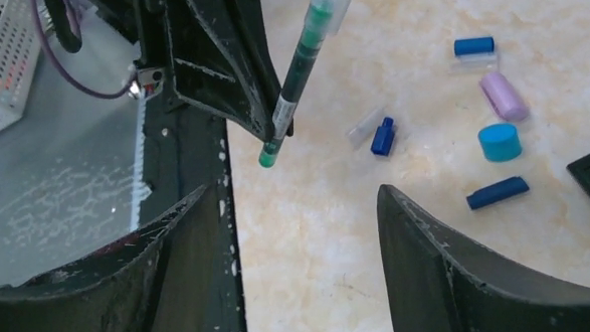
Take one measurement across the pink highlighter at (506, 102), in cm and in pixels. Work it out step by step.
Real span ≈ 4.3 cm
Endpoints: (486, 74), (519, 120)
Apparent span = √((519 − 486)² + (120 − 74)²) = 57 px
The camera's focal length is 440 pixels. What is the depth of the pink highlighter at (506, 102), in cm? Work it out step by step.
Distance = focal length × real span / apparent span = 440 × 4.3 / 57 = 33.2 cm
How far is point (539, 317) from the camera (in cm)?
4.8
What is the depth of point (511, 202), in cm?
30.6
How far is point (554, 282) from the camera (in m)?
0.072
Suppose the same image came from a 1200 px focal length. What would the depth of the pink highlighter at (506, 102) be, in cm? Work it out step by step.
Distance = focal length × real span / apparent span = 1200 × 4.3 / 57 = 90.5 cm
